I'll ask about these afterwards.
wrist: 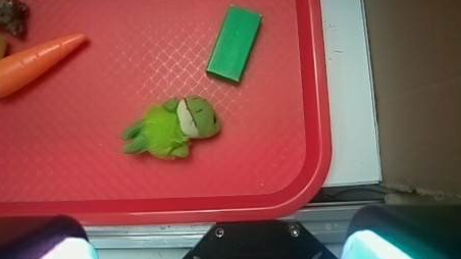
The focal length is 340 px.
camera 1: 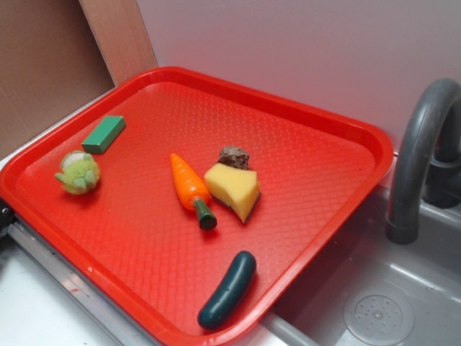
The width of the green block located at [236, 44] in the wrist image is 3.0 cm.
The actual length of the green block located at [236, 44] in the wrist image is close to 6.3 cm.
